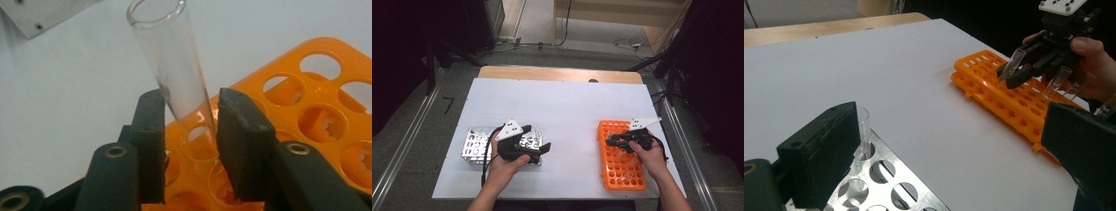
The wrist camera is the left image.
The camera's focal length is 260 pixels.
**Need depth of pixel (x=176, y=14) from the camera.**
It's 6.7 cm away.

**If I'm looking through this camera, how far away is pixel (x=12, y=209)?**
Approximately 5.4 cm.

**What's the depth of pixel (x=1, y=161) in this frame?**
Depth: 18.7 cm.

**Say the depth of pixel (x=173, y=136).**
Looks like 12.1 cm.

